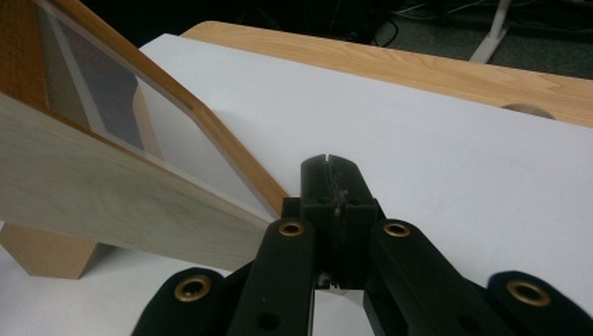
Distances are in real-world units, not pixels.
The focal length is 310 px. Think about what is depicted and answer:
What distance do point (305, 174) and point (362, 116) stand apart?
0.711 feet

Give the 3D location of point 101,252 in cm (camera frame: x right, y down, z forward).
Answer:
(-15.8, 6.9, 24.5)

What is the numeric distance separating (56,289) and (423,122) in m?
0.332

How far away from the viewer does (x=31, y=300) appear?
22.7 cm

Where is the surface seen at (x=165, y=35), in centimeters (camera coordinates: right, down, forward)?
(-22.6, -22.9, 52.6)

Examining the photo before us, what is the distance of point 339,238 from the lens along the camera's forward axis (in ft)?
0.266

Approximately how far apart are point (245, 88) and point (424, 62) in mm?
223

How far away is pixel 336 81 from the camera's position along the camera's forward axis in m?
0.347

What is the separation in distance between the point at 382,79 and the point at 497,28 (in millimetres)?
1391

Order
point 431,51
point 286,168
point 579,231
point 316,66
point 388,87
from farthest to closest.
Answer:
point 431,51, point 316,66, point 388,87, point 286,168, point 579,231

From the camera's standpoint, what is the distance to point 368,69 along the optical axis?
38.4 cm

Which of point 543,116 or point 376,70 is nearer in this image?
point 543,116

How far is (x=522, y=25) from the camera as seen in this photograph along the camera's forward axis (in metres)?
1.415

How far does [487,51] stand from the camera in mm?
1341

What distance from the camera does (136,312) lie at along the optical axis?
20.7 centimetres

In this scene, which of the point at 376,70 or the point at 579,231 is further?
the point at 376,70

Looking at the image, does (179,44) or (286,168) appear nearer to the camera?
(286,168)

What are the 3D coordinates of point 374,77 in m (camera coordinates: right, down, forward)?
(0.095, -0.110, 0.370)

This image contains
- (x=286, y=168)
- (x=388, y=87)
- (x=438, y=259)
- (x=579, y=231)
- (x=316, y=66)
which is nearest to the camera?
(x=438, y=259)

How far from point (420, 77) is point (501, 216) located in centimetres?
20.3

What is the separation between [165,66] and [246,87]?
0.159 metres

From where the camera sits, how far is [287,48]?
45.7 centimetres

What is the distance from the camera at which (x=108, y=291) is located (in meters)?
0.221
